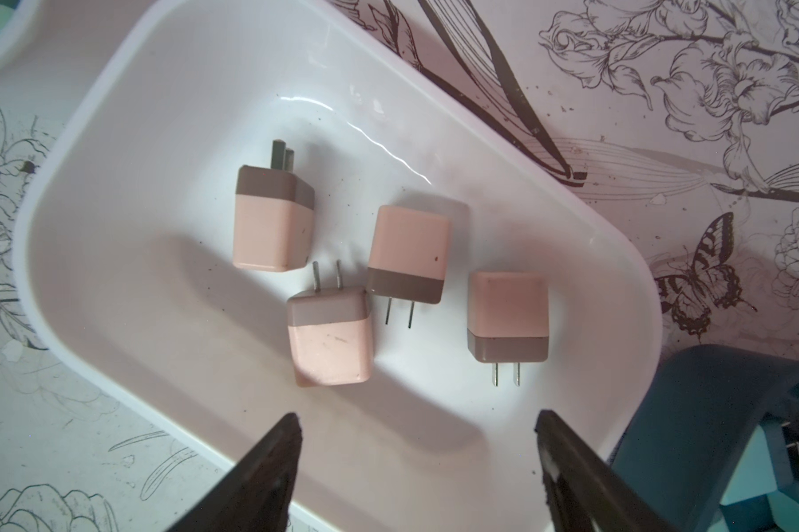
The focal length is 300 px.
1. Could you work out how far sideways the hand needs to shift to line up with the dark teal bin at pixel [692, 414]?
Something like 14.1 cm right.
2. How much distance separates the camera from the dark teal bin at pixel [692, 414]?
That's 15.5 cm.
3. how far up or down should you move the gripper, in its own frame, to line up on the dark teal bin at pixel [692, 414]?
Go 4.8 cm down.
